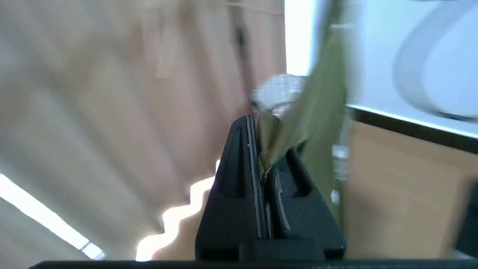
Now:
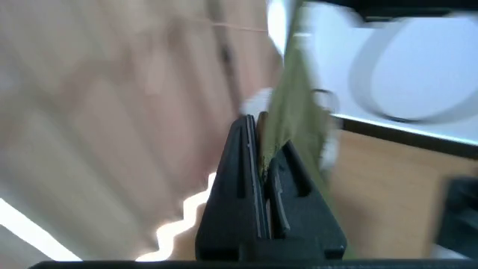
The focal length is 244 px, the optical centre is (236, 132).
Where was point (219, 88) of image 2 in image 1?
[232, 72]
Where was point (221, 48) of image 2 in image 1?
[236, 29]
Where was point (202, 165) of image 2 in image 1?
[210, 152]
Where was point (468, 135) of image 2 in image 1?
out of view
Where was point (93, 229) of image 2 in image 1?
[99, 211]
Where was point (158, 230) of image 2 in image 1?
[164, 214]
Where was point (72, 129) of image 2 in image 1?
[77, 111]
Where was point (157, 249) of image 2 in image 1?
[162, 232]
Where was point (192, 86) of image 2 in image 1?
[203, 69]
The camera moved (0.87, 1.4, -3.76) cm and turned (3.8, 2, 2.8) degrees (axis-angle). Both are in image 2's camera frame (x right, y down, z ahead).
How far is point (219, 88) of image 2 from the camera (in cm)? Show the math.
Same point in image 1: (232, 72)
Lens distortion: small
Corrected for the turn = (232, 72) rotated by (-3.8, -2, -2.8) degrees = (221, 89)
Parallax in x = 221 - 219 = 2 px, too small to triangulate
Depth: about 113.1 cm
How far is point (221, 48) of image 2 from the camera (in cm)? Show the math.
Same point in image 1: (236, 29)
Lens distortion: small
Corrected for the turn = (236, 29) rotated by (-3.8, -2, -2.8) degrees = (223, 48)
Parallax in x = 223 - 221 = 2 px, too small to triangulate
Depth: about 107.0 cm
